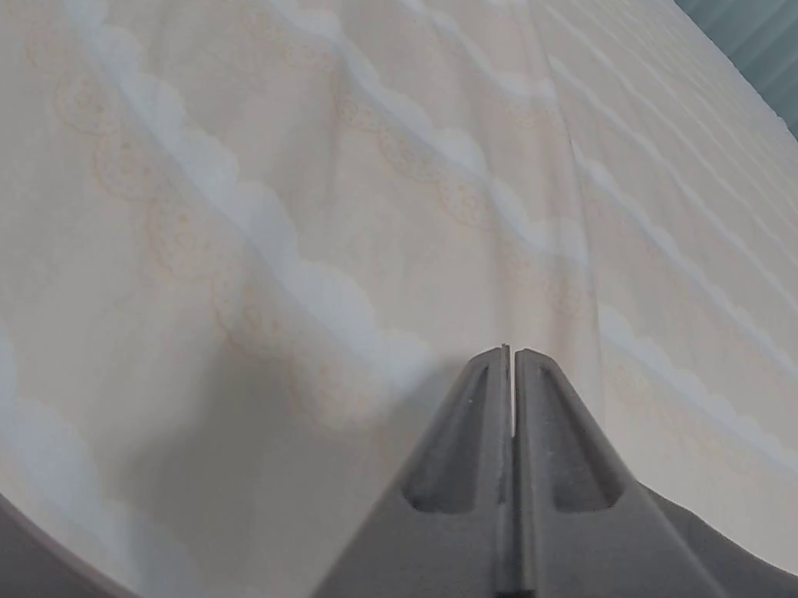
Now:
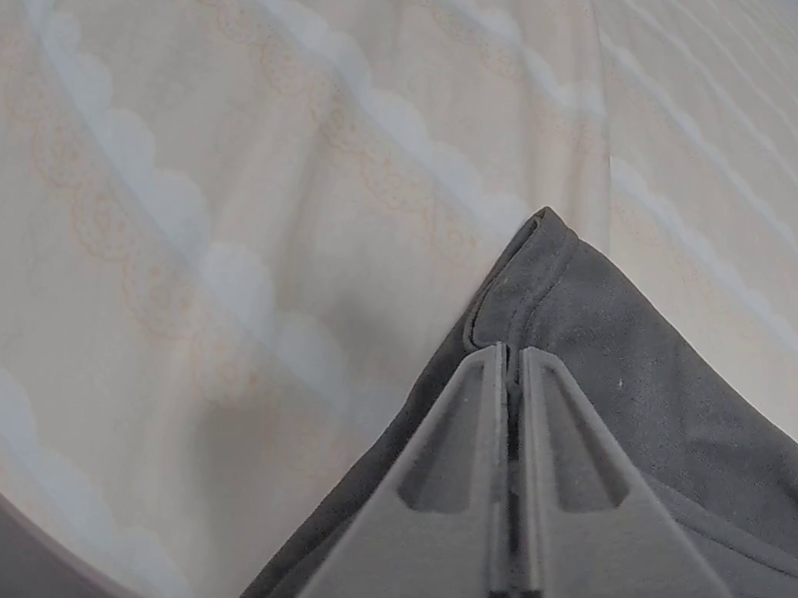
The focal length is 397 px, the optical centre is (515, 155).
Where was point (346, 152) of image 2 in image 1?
[269, 365]
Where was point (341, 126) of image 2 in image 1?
[259, 325]
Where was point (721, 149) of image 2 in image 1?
[700, 263]
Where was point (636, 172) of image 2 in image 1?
[622, 319]
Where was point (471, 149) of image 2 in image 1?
[433, 336]
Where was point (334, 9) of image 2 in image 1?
[250, 141]
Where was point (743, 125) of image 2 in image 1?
[715, 228]
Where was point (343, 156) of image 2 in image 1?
[265, 371]
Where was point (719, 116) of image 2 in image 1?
[693, 223]
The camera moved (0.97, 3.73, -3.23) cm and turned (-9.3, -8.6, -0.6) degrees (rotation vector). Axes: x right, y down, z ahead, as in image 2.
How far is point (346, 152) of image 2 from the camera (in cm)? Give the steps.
Same point in image 1: (269, 365)
Lens distortion: too large to triangulate
Estimated depth ≈ 12.8 cm
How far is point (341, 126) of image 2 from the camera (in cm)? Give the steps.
Same point in image 1: (259, 325)
Lens distortion: too large to triangulate
Estimated depth ≈ 13.1 cm
